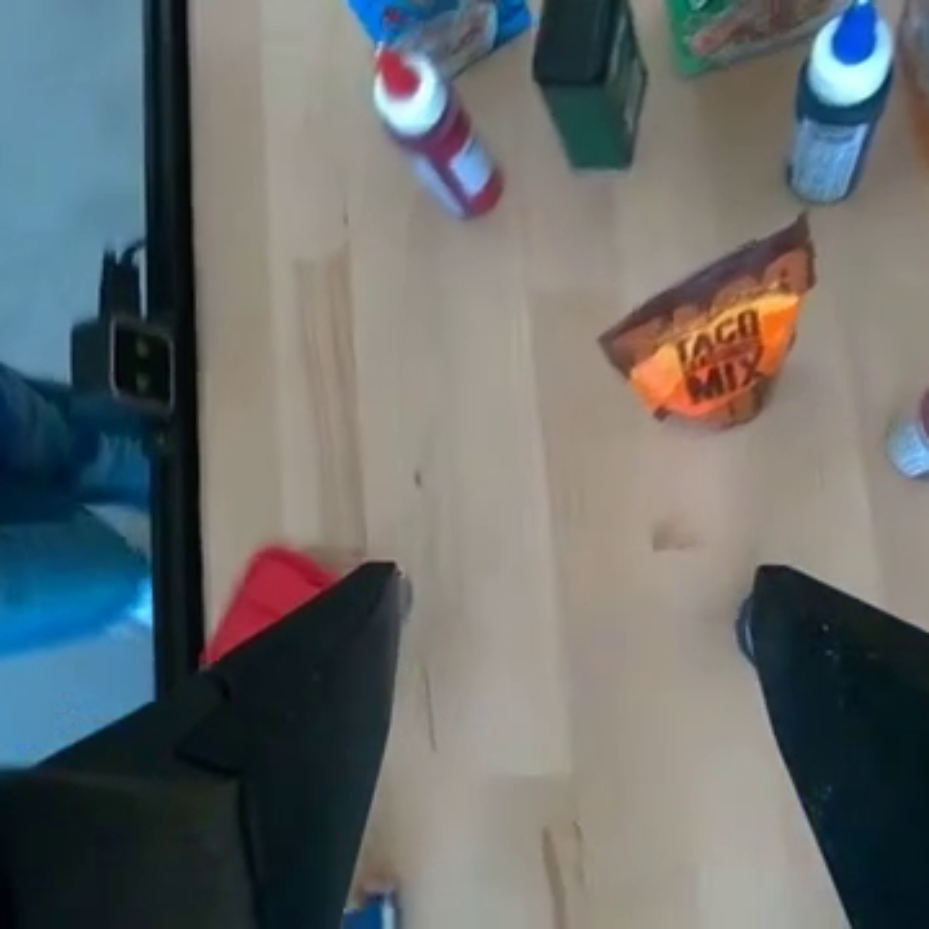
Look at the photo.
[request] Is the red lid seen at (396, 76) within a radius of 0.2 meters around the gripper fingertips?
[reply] Nope
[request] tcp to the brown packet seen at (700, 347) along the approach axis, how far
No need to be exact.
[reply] 0.22 meters
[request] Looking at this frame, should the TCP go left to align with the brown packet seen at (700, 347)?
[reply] Nope
